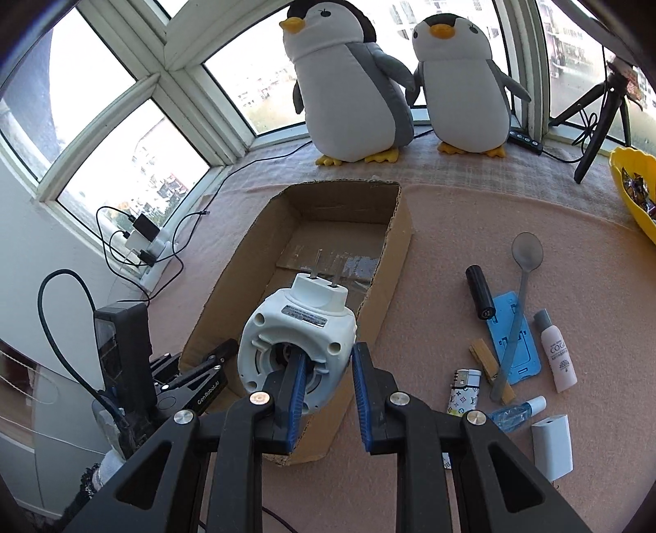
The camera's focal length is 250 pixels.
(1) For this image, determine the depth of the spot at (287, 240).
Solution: 33 cm.
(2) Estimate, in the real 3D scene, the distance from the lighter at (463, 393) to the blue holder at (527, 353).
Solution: 7 cm.
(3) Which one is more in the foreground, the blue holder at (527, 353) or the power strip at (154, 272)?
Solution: The blue holder.
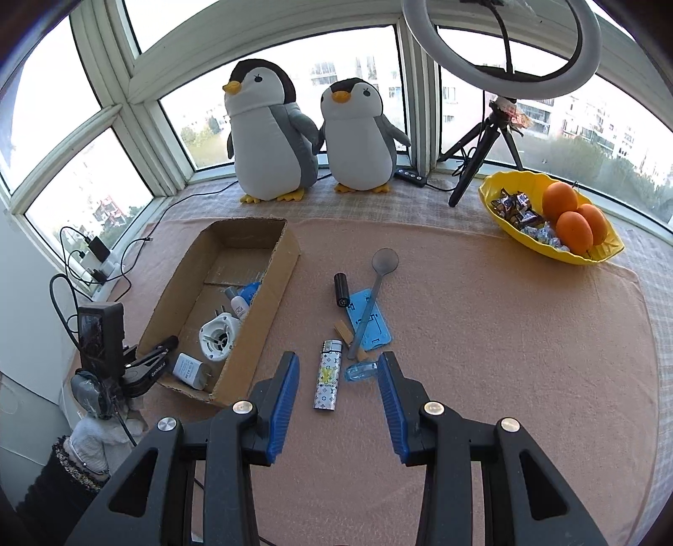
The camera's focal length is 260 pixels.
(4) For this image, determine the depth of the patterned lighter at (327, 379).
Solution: 27 cm.
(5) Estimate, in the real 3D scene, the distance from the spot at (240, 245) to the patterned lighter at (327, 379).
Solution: 28 cm.
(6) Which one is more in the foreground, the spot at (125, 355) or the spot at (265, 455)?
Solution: The spot at (265, 455).
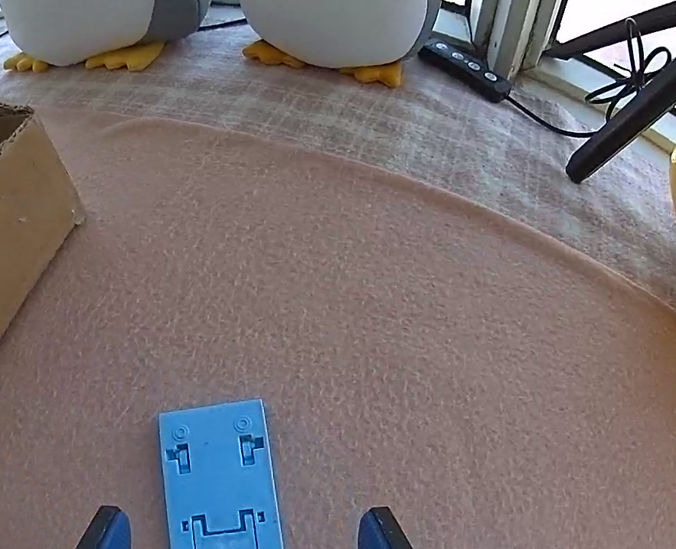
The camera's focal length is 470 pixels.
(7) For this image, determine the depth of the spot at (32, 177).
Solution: 16 cm.
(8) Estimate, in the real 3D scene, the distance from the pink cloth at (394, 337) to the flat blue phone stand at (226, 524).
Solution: 9 cm.
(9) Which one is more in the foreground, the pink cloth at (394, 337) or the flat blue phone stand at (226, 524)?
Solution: The flat blue phone stand.
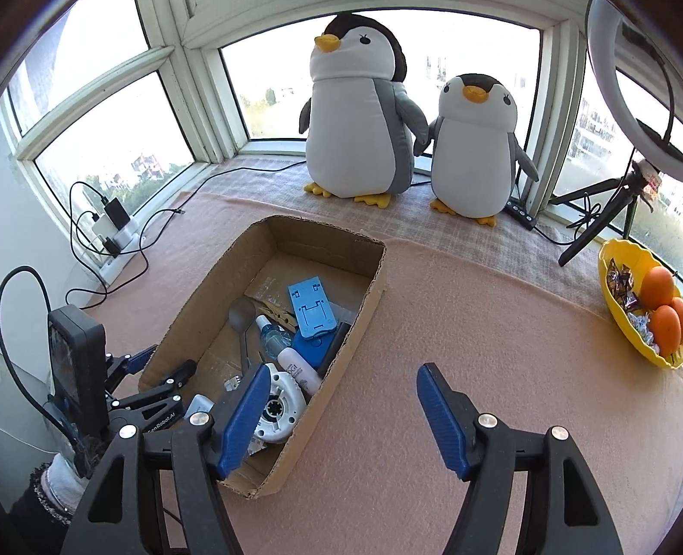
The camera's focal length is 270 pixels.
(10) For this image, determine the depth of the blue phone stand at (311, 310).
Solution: 27 cm.
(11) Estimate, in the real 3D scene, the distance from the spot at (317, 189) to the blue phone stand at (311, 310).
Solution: 25 cm.
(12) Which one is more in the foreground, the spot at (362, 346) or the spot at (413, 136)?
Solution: The spot at (362, 346).
